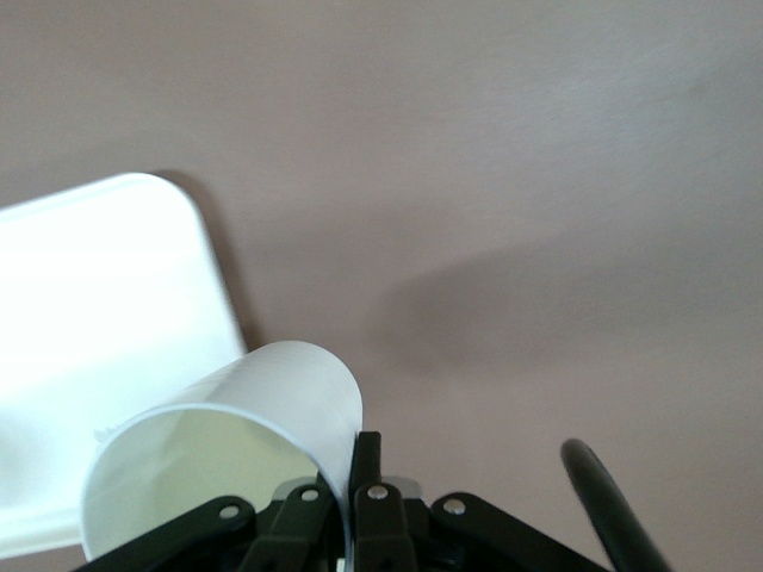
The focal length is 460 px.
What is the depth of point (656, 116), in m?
0.24
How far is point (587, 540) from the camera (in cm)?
29.7
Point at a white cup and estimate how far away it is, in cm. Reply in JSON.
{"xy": [274, 420], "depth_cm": 11.3}
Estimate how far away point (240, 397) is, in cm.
11.7
